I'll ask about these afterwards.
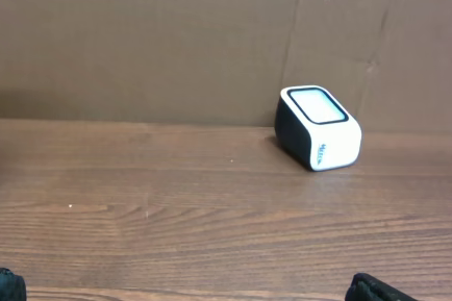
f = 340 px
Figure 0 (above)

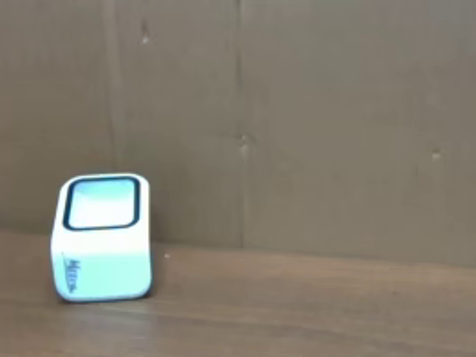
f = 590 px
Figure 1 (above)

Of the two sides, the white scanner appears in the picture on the left.
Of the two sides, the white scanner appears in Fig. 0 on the right.
